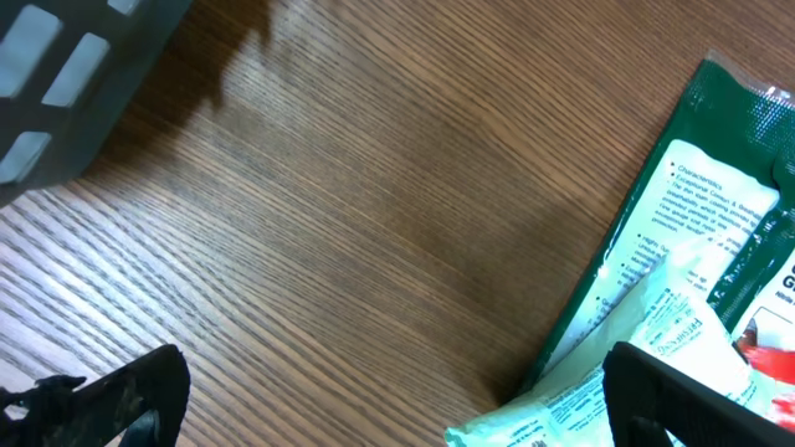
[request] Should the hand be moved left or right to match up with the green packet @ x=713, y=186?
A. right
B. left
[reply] A. right
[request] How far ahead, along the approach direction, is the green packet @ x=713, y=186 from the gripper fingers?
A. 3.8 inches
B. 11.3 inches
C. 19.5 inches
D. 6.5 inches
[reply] A. 3.8 inches
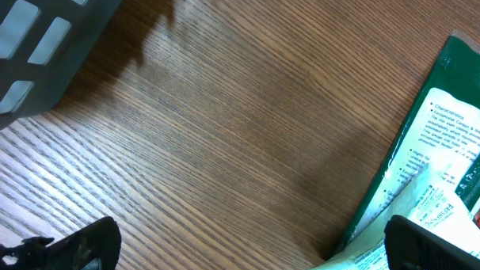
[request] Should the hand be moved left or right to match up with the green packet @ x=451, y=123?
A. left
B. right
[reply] B. right
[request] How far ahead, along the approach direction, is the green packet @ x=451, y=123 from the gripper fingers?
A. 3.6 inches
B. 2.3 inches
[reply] A. 3.6 inches
